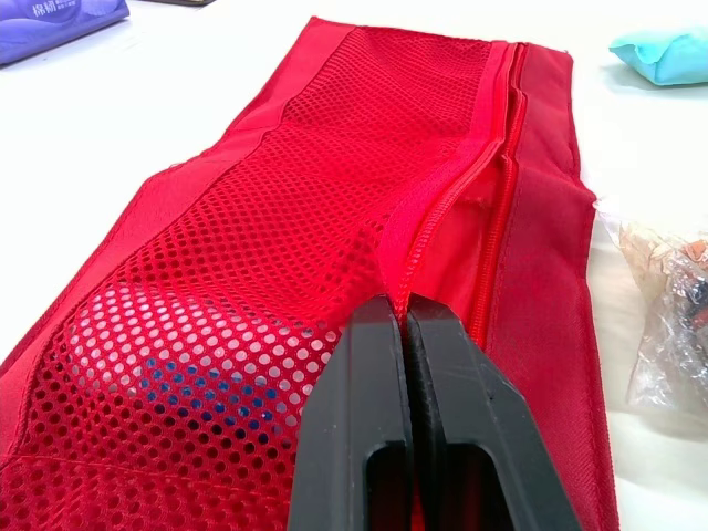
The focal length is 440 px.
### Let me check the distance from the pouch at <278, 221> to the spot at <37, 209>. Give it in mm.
about 135 millimetres

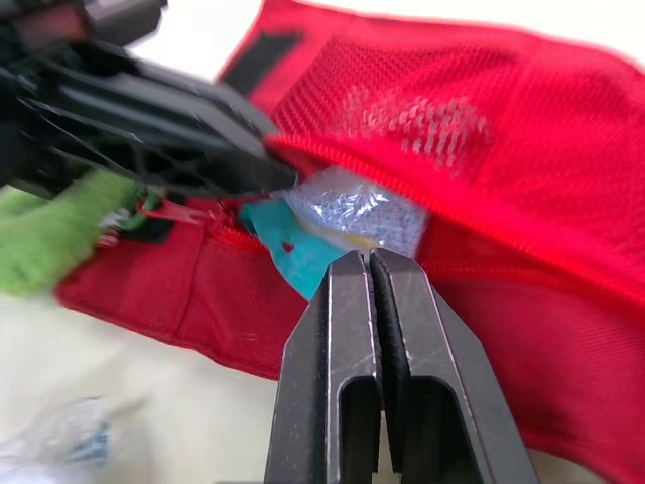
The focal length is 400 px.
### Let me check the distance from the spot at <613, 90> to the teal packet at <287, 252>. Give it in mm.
about 119 millimetres

